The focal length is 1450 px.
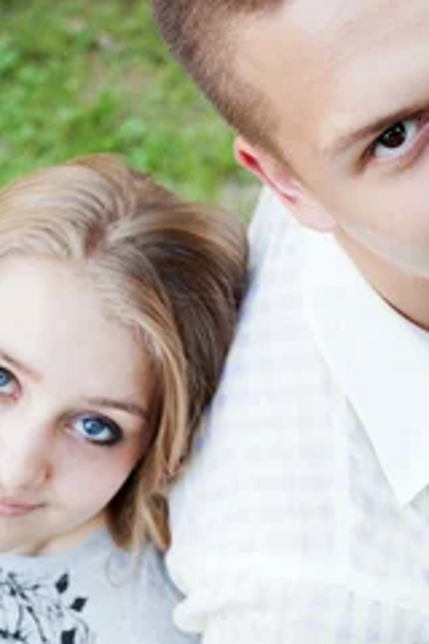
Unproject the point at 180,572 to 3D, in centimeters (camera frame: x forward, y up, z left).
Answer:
(194, -34, 5)

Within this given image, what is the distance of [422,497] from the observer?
5.99ft

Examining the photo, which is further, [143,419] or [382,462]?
[143,419]

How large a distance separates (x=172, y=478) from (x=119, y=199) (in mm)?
438

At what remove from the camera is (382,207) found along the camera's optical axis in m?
1.73

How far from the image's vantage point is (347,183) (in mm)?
1731

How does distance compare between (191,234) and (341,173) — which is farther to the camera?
(191,234)

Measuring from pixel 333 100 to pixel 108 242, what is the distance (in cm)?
57

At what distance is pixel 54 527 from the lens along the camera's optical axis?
7.01 feet

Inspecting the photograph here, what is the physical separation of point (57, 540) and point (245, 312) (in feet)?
1.47

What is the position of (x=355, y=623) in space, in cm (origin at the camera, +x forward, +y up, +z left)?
(169, -36, -17)

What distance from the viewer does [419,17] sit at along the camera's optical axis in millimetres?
1647

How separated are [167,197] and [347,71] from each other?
68 cm

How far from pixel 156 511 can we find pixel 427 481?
520mm

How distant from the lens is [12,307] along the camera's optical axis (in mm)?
2115

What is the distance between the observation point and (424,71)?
1.64m

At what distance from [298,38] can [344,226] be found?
0.79 ft

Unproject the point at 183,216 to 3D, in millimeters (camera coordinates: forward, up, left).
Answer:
(2246, 159, 47)

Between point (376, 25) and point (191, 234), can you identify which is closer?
point (376, 25)

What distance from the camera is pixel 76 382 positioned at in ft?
6.82

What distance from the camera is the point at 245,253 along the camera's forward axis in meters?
2.28
